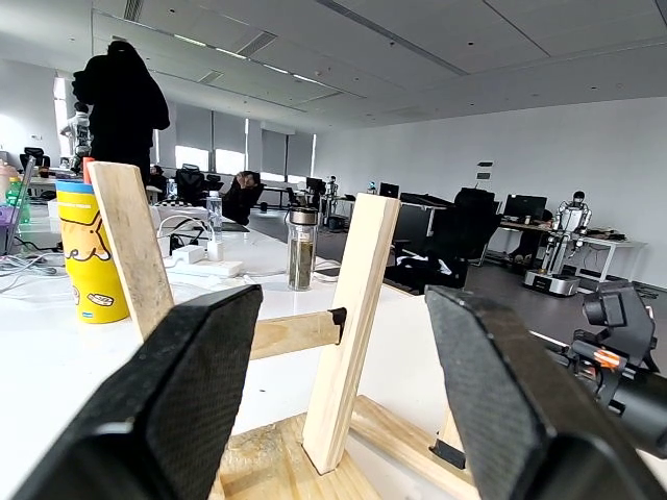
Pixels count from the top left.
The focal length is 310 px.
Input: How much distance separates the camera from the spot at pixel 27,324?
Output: 45.5cm
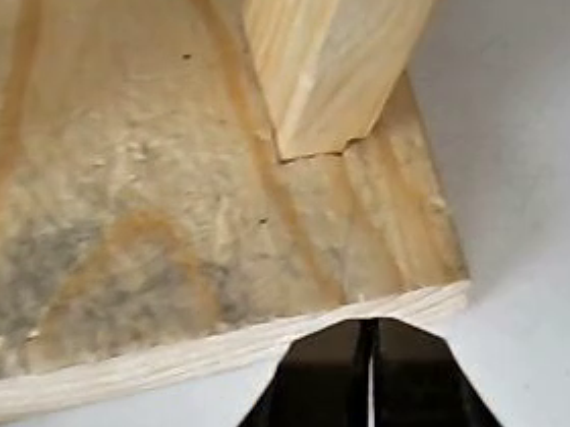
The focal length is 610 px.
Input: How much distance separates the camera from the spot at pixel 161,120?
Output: 13.9cm
